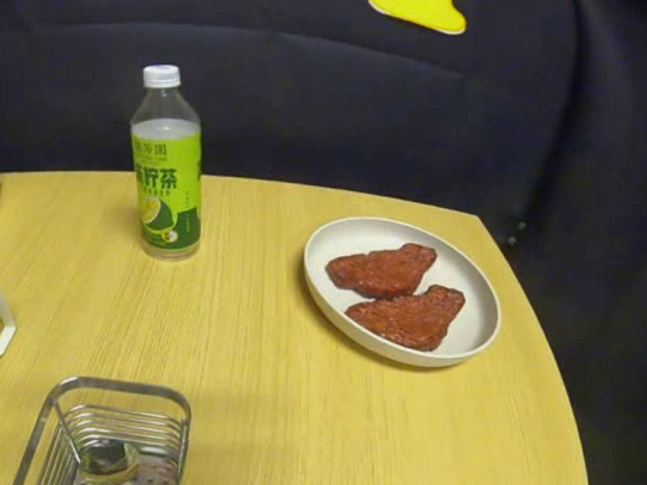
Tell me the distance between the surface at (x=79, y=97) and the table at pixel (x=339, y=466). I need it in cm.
~60.0 cm.
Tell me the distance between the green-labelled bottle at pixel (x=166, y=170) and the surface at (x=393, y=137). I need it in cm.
~41.5 cm.
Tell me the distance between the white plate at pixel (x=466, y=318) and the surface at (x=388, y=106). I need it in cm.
~38.0 cm.
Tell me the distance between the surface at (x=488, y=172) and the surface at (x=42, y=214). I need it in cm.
~67.2 cm.
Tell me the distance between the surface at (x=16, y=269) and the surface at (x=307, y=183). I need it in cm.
~44.1 cm.
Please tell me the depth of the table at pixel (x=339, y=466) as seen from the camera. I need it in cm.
~26.9 cm.
